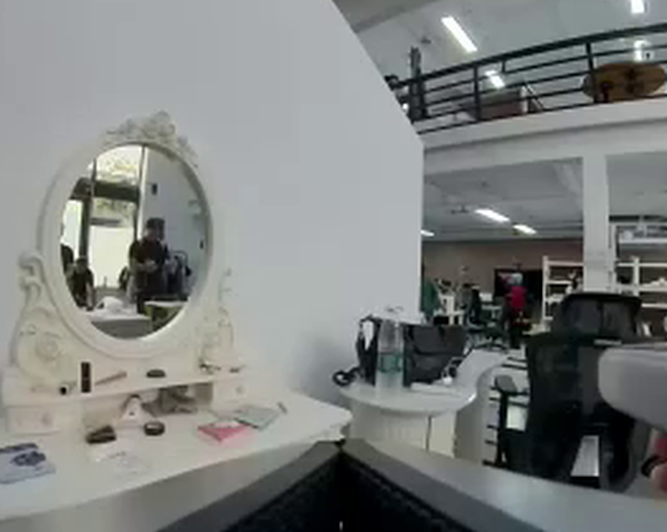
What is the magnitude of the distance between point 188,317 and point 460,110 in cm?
373.4

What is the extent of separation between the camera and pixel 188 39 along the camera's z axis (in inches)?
42.36

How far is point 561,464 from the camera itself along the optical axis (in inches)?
46.80

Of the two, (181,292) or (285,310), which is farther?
(285,310)

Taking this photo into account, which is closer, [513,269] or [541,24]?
[541,24]

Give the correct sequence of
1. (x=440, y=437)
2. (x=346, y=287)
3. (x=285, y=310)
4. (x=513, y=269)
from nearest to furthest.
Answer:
1. (x=440, y=437)
2. (x=285, y=310)
3. (x=346, y=287)
4. (x=513, y=269)

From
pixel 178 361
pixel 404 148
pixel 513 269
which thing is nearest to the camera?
pixel 178 361

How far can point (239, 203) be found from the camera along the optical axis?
4.165 feet

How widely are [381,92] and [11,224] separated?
5.953 feet

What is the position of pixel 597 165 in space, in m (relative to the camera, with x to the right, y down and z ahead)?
(2.396, -0.908, 3.010)

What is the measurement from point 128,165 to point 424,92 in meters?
4.31

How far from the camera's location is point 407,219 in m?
2.21

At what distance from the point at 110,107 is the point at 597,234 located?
3657mm

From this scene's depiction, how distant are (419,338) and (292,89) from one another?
3.654ft

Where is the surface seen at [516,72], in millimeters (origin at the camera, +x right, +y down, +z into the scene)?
(2054, -2185, 3783)

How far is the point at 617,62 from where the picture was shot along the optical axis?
3.26 m

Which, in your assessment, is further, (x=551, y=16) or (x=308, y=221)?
(x=551, y=16)

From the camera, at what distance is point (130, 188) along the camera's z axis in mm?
1007

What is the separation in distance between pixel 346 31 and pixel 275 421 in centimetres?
176.8

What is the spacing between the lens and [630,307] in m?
1.14

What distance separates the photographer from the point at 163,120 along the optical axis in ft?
3.34

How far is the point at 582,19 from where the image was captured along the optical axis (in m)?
4.21

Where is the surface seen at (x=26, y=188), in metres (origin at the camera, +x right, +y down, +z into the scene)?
(-0.740, -0.185, 0.770)
